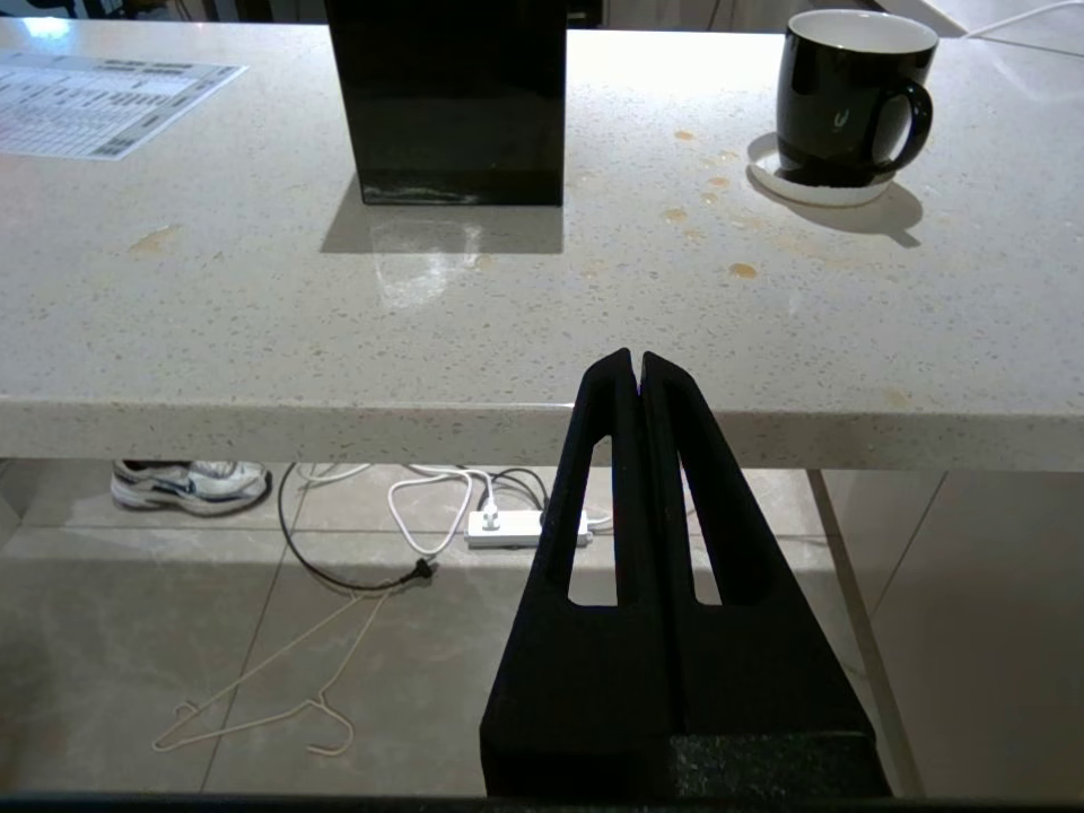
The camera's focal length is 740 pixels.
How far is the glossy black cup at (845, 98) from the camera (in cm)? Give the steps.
Actual size ~ 9.4 cm
Endpoints: (779, 94), (932, 105)
Apparent size = sqrt((932 - 779)**2 + (105 - 94)**2) = 153 px
Distance = focal length * actual size / apparent size = 740 * 9.4 / 153 = 45.5 cm
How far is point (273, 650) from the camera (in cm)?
117.9
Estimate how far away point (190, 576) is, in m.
1.276
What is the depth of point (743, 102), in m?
0.630
